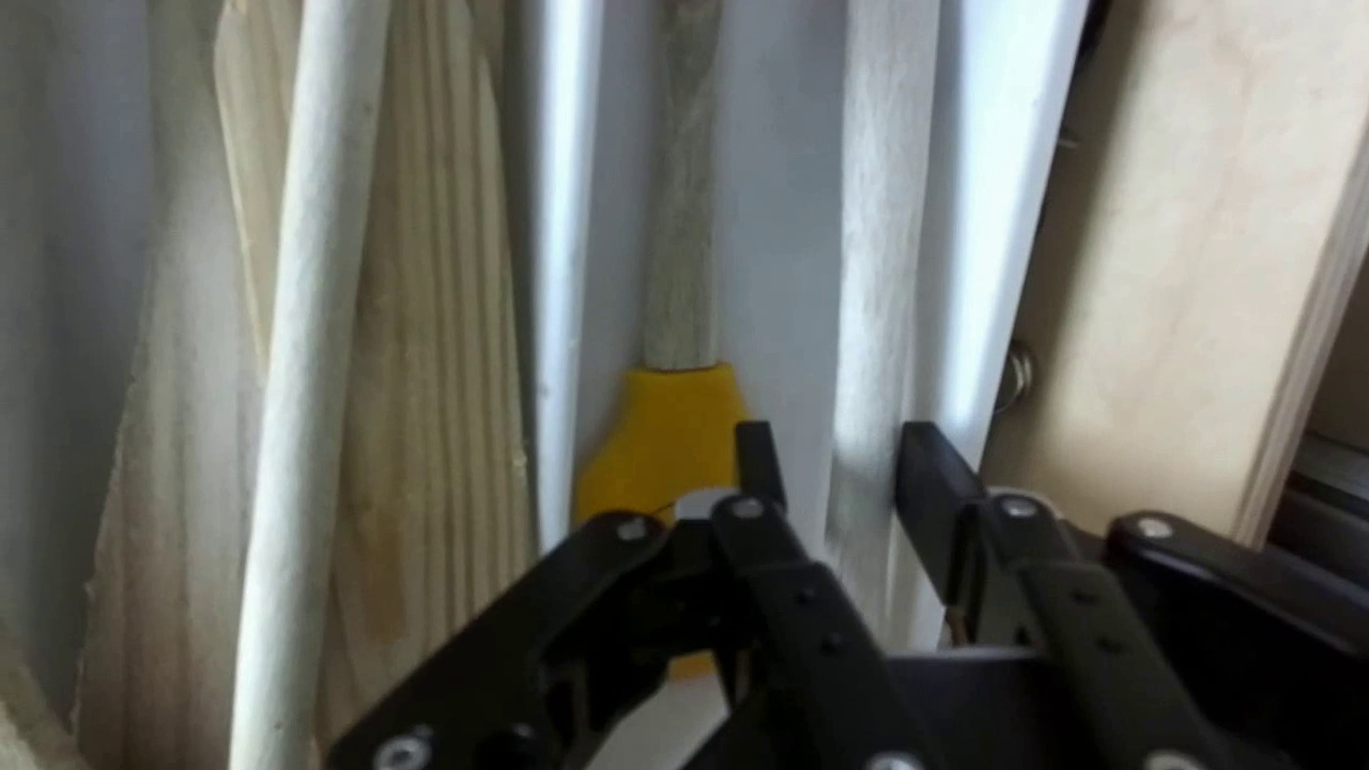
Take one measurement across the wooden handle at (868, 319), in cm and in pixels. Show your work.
Physical span ≈ 1.6 cm
Edge pixels: (838, 318), (914, 322)
Span in the image = √((914 - 838)² + (322 - 318)²) = 76 px
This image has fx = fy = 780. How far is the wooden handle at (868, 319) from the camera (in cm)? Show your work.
Distance from the camera = focal length × physical span / span in the image = 780 × 1.6 / 76 = 16.4 cm
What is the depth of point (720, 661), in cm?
12.3
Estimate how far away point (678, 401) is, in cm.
18.2
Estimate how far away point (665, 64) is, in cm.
16.4
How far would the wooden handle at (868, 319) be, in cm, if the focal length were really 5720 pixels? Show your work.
Distance from the camera = focal length × physical span / span in the image = 5720 × 1.6 / 76 = 120.4 cm
